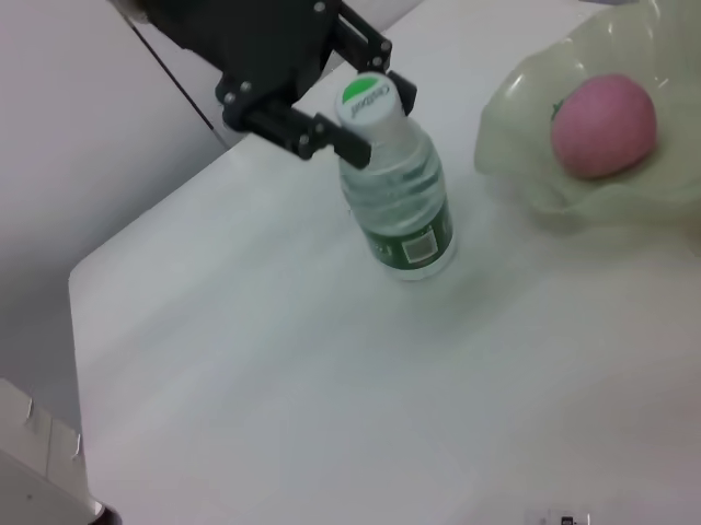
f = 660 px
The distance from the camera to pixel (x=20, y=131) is 75.6 centimetres.
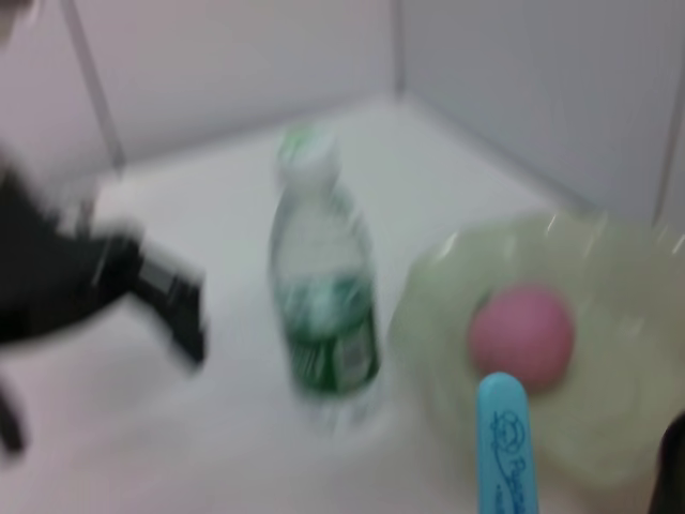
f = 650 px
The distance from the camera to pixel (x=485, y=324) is 40.0 centimetres.
